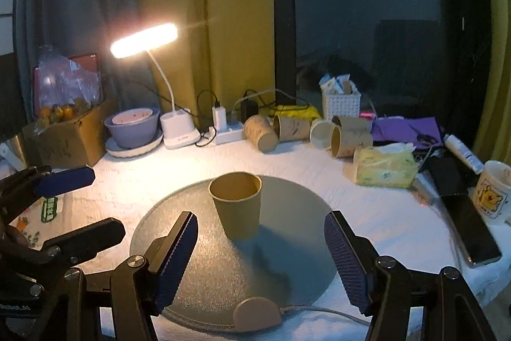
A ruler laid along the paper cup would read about 0.096 m.
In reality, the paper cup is 0.058 m wide.
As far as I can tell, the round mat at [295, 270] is 0.268 m from the camera.
